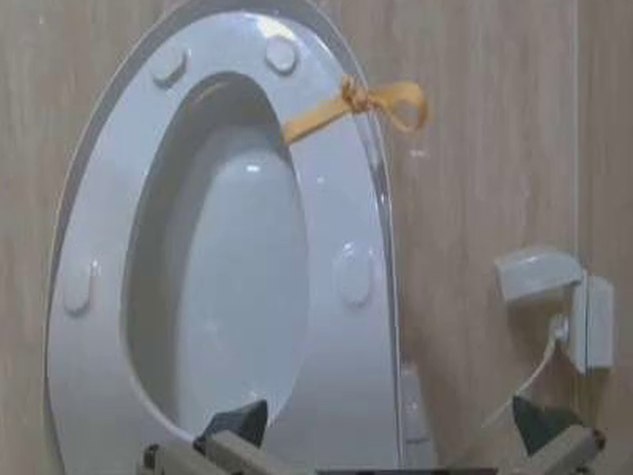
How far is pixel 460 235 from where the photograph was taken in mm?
838

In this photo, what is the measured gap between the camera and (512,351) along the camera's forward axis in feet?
2.650

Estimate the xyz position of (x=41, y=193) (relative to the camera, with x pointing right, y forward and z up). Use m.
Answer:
(-0.466, 0.935, 0.055)

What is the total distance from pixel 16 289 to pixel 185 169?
0.492 m

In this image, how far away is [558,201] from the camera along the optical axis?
808 millimetres

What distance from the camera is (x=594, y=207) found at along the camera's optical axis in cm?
72.0

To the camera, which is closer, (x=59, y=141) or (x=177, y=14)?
(x=177, y=14)

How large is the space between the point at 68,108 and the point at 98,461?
0.542 metres

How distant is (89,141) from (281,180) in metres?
0.223

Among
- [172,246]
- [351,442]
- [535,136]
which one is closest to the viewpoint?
[351,442]

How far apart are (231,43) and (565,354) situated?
0.576 meters

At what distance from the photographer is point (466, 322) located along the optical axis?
2.719 ft

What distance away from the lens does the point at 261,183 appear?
626 mm

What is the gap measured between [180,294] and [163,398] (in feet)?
0.300

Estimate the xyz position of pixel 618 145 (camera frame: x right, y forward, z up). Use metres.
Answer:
(0.398, 0.633, 0.091)

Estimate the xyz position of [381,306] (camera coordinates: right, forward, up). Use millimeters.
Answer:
(65, 495, -52)

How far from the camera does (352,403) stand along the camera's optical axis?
497 millimetres

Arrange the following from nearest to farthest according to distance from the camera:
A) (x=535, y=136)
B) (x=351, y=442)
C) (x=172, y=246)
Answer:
(x=351, y=442), (x=172, y=246), (x=535, y=136)

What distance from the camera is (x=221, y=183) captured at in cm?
63.8

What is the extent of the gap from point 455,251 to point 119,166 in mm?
517

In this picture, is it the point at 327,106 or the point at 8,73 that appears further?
the point at 8,73

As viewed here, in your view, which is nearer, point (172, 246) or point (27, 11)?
point (172, 246)

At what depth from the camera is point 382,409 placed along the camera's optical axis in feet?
1.616
